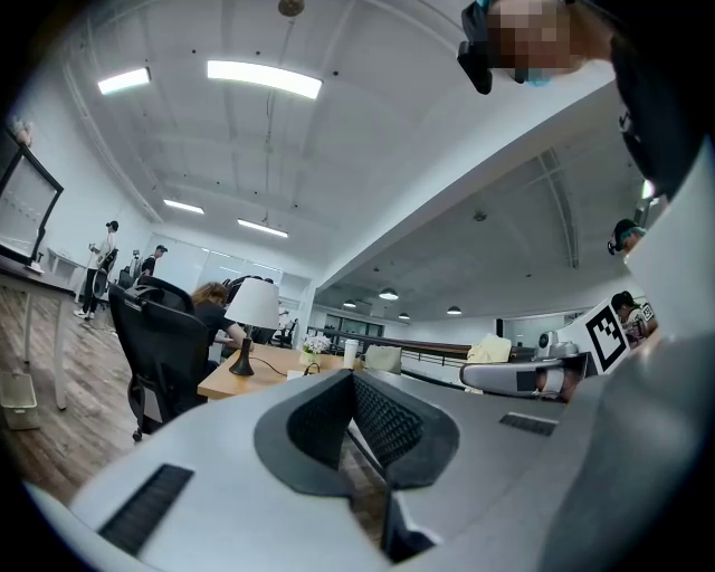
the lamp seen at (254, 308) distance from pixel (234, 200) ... 476 centimetres
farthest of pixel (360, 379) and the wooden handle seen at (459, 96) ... Can't see any wooden handle
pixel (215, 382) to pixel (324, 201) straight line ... 392 centimetres
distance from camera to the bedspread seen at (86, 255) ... Not in view
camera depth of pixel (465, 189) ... 110 centimetres
